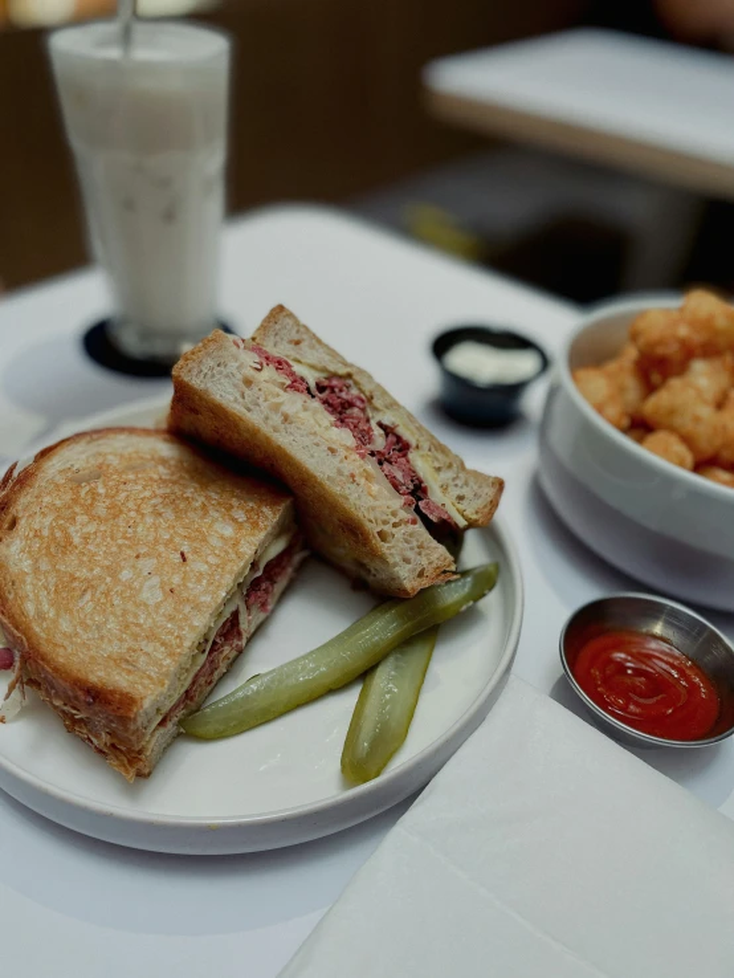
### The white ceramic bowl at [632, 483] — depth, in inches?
Depth: 16.9 in.

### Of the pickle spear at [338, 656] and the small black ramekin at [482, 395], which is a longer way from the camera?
The small black ramekin sits farther back.

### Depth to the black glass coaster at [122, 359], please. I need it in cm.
Estimated at 58.2 cm.

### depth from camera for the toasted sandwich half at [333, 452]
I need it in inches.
It's about 16.8 in away.

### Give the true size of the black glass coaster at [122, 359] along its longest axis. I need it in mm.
It's 75 mm long.

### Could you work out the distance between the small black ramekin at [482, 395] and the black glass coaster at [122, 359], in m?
It's about 0.183 m.

